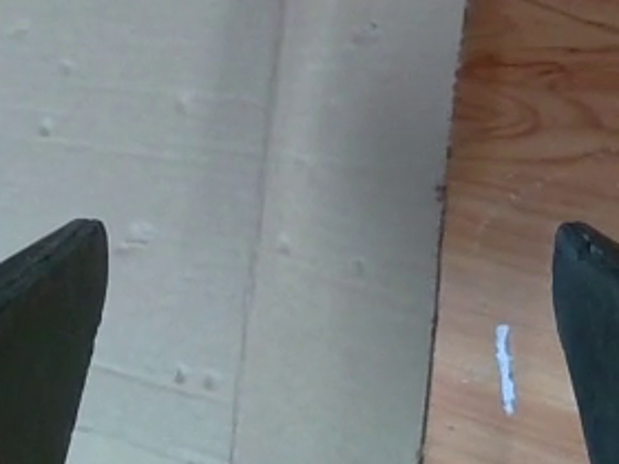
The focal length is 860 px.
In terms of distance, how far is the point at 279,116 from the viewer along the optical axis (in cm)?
19.2

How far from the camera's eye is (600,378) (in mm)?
125

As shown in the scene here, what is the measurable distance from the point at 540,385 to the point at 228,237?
0.091m

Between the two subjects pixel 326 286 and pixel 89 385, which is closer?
pixel 326 286

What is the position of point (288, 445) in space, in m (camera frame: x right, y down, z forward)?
(-0.004, 0.045, 0.190)

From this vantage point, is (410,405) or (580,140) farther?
(580,140)

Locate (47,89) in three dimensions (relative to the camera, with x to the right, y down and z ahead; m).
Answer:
(-0.069, -0.038, 0.225)

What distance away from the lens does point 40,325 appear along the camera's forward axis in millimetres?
121

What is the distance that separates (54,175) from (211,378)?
0.223 ft

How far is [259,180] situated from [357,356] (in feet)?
0.150

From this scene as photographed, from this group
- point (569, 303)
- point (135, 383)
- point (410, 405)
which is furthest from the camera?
point (135, 383)

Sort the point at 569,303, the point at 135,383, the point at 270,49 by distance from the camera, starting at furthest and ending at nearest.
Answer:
the point at 135,383, the point at 270,49, the point at 569,303

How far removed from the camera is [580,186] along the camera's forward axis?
0.663ft

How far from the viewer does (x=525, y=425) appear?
0.233 meters

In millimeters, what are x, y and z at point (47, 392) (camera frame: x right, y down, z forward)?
(-37, 22, 125)

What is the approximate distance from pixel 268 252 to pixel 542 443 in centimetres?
9.5

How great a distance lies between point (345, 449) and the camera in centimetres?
18.0

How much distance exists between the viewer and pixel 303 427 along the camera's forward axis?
0.188m

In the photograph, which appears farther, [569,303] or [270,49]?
[270,49]

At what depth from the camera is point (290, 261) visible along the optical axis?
19.1cm

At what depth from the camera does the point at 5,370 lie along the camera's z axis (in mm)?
109

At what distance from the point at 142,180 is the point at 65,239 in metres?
0.076

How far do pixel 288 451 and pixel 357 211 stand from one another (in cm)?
5.4
